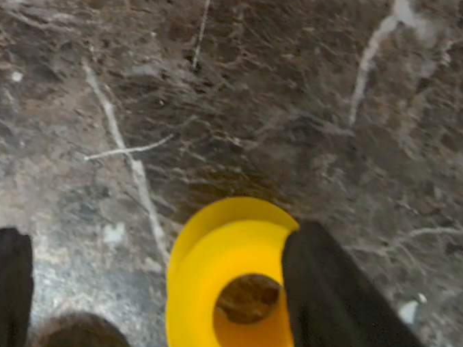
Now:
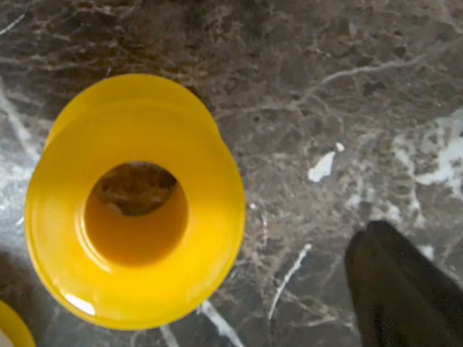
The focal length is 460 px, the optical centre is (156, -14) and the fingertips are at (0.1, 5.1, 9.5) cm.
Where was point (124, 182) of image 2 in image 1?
[232, 291]
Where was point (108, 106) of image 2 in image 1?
[232, 222]
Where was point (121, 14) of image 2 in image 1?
[247, 146]
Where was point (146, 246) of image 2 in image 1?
out of view
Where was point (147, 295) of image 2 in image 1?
out of view
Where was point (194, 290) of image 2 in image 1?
out of view
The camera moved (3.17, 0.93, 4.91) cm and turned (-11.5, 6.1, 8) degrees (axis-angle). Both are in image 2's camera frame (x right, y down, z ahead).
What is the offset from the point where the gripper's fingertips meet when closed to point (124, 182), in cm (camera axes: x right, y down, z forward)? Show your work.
Match in image 1: (232, 291)
Lens distortion: small
Corrected for the turn = (232, 291) rotated by (11.5, -6.1, -8) degrees = (208, 161)
Disparity in x = 208 - 124 = 84 px
Pixels from centre = 208 - 156 = 52 px
Depth = (focal length * move right - pixels from centre * move ahead) / disparity = (460 * 3.17 - 52 * 4.91) / 84 = (1458.2 - 255.32) / 84 = 1202.88 / 84 = 14.3 cm
Right of the camera ≈ -1.0 cm
Down from the camera ≈ 5.7 cm
From the fingertips = (right, down, depth) - fingertips = (-1.0, 5.7, 14.3) - (0.1, 5.1, 9.5) = (-1.1, 0.6, 4.8) cm
Between the fingers? no
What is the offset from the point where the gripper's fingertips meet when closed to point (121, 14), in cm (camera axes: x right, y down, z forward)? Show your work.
Match in image 1: (247, 146)
Lens distortion: small
Corrected for the turn = (247, 146) rotated by (11.5, -6.1, -8) degrees = (208, 37)
Disparity in x = 208 - 121 = 87 px
Pixels from centre = 208 - 156 = 52 px
Depth = (focal length * move right - pixels from centre * move ahead) / disparity = (460 * 3.17 - 52 * 4.91) / 87 = (1458.2 - 255.32) / 87 = 1202.88 / 87 = 13.8 cm
Right of the camera = (x - centre x) * depth / focal length = (121 - 156) * 13.8 / 460 = -1.1 cm
Down from the camera = (y - centre y) * depth / focal length = (14 - (-14)) * 13.8 / 460 = 0.8 cm
From the fingertips = (right, down, depth) - fingertips = (-1.1, 0.8, 13.8) - (0.1, 5.1, 9.5) = (-1.2, -4.3, 4.3) cm
Between the fingers? no
